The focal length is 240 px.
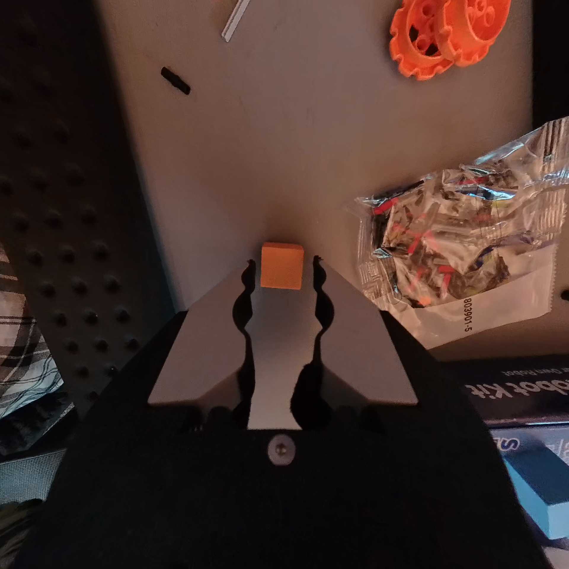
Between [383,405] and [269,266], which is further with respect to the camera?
[269,266]

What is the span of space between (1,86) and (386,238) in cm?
23.0

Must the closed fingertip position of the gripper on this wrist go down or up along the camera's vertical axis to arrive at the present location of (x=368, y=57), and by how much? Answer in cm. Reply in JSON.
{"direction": "up", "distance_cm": 11.4}

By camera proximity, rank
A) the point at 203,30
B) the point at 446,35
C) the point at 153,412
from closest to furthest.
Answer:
the point at 153,412 → the point at 446,35 → the point at 203,30

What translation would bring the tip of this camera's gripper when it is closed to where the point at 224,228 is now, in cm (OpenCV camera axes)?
(-4.2, -2.4, 1.3)

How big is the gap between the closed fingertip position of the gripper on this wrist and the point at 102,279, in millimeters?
119

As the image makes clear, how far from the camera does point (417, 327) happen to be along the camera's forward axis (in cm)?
17.5

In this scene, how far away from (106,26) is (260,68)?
3.49 inches

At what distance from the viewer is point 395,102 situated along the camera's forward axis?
141 millimetres

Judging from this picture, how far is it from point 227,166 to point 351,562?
0.570 ft

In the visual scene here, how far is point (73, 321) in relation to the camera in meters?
0.165

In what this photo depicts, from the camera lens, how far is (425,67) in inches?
5.07

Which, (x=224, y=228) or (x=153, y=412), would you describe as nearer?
(x=153, y=412)

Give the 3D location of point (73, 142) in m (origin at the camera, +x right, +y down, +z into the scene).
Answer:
(-0.117, -0.078, 0.132)

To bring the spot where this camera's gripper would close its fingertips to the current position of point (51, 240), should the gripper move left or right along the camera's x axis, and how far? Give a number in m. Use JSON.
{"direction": "left", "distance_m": 0.146}

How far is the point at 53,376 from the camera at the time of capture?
0.281 metres

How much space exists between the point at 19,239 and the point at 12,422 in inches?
31.58

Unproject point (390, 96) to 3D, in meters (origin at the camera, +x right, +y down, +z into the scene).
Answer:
(0.063, -0.111, 0.141)

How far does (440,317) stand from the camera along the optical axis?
0.170 meters

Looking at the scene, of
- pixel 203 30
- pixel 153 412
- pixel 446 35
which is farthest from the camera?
pixel 203 30

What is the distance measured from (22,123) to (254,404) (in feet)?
0.777

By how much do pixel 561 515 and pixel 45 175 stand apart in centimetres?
32.6

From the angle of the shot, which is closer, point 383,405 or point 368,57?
point 383,405

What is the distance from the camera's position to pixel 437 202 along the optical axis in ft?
0.481

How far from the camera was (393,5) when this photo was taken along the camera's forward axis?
0.129m

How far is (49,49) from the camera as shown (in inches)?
4.73

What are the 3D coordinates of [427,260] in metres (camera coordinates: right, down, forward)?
(0.096, -0.016, 0.159)
